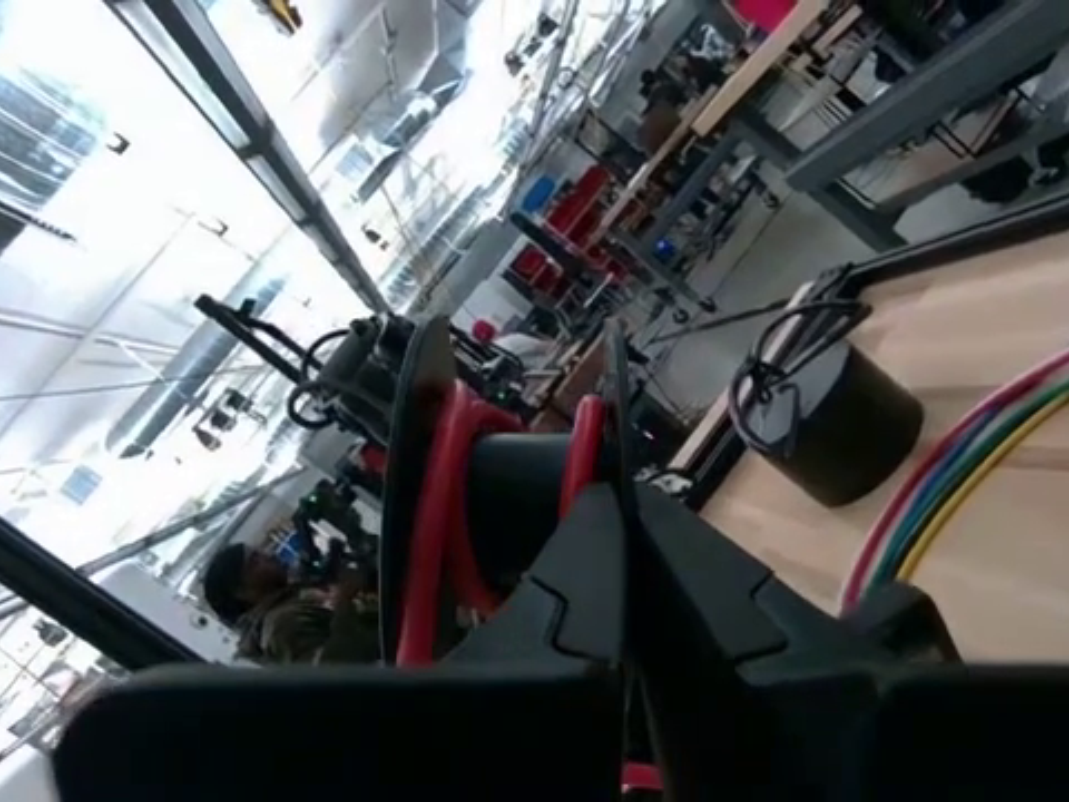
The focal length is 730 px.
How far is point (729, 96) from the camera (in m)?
1.920
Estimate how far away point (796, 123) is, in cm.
211.1
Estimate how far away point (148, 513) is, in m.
4.885
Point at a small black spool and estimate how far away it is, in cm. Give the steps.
Pixel: (836, 419)
Opposite edges: (786, 474), (885, 374)
Span in pixels = √((885 - 786)² + (474 - 374)²) = 141 px
Physical span ≈ 9.7 cm
Distance = focal length × physical span / span in pixels = 730 × 9.7 / 141 = 50.2 cm
